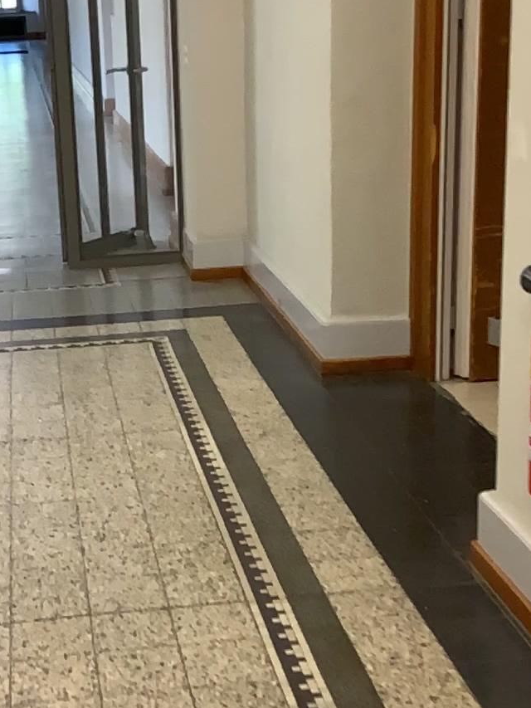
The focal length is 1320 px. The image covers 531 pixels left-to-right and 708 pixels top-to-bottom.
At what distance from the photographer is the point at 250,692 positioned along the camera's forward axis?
9.68 feet

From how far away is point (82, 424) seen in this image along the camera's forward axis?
4.74m

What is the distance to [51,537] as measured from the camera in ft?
12.5

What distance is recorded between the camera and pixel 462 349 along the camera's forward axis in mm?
4818

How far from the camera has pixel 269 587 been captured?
3478 millimetres

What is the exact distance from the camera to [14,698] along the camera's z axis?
292 centimetres

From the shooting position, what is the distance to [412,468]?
4.25 m

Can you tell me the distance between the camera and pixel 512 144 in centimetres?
318

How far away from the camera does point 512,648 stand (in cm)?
312
